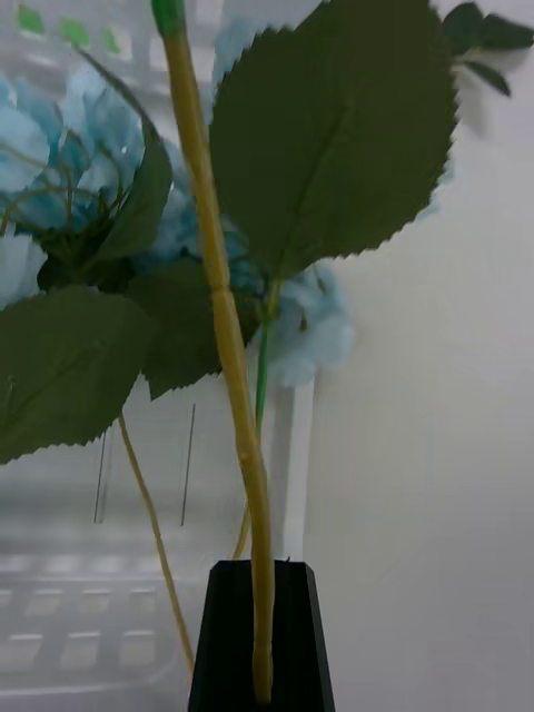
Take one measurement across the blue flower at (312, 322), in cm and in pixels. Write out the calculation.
True size ~ 5.3 cm
Edge pixels: (269, 347), (346, 304)
Size in pixels = sqrt((346 - 269)**2 + (347 - 304)**2) = 88 px
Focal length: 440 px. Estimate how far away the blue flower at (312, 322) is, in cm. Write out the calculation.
Distance = focal length * true size / size in pixels = 440 * 5.3 / 88 = 26.5 cm
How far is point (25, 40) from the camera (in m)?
0.263
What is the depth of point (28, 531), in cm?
24.9
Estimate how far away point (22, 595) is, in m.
0.224
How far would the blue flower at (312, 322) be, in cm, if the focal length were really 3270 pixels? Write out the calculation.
Distance = focal length * true size / size in pixels = 3270 * 5.3 / 88 = 196.9 cm
